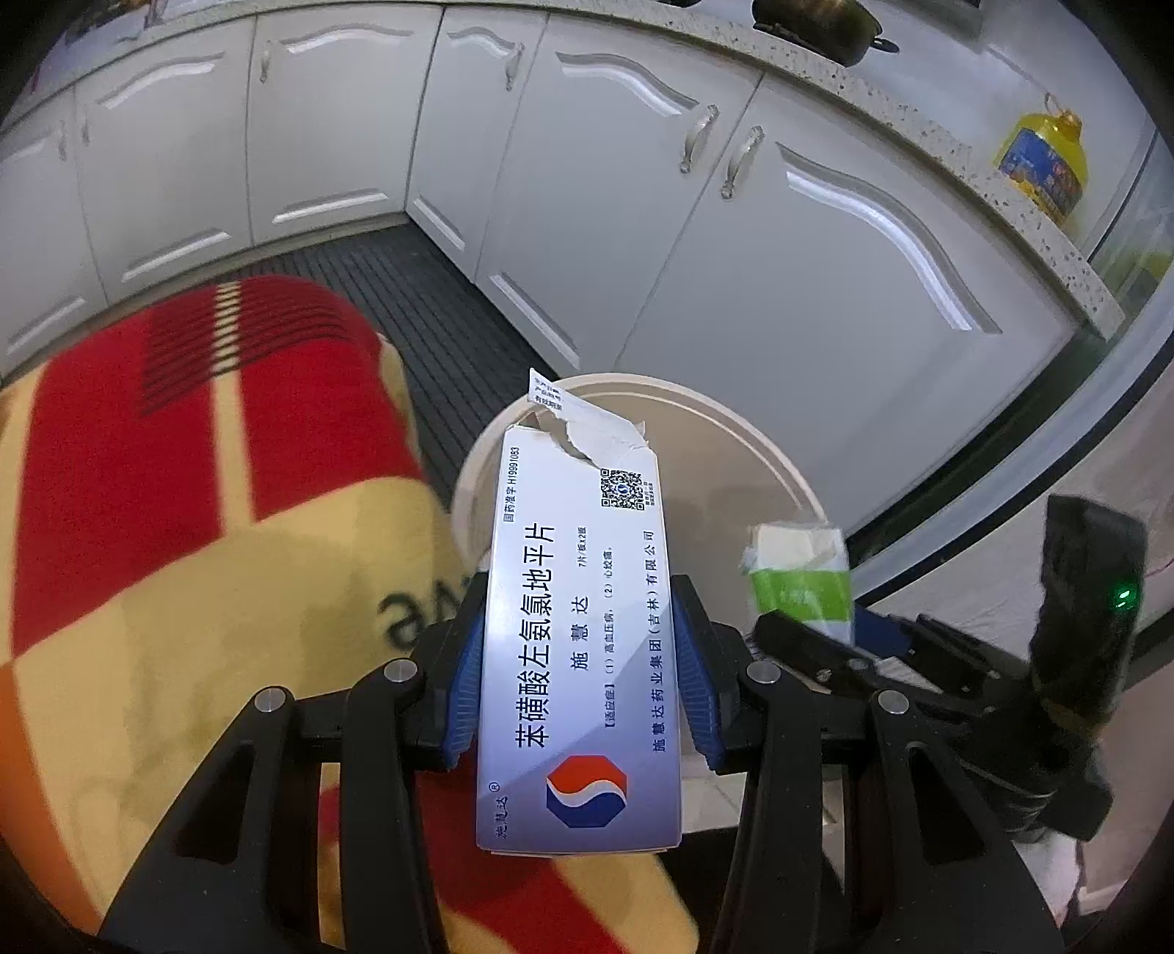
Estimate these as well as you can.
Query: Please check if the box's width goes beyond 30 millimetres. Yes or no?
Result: yes
